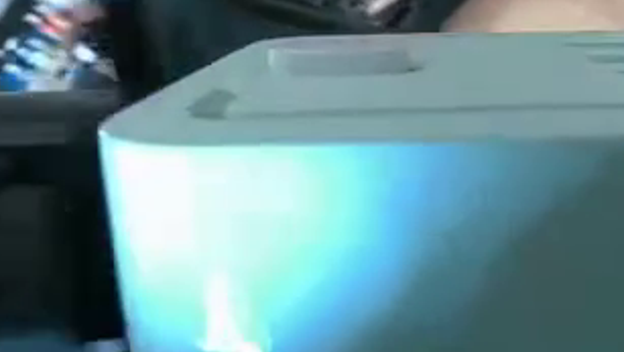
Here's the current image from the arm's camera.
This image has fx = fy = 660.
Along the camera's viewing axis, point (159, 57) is 16.0 centimetres out.
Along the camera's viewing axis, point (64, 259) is 15.0 centimetres out.
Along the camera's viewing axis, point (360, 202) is 4.3 centimetres out.
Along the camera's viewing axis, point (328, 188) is 4.4 centimetres out.
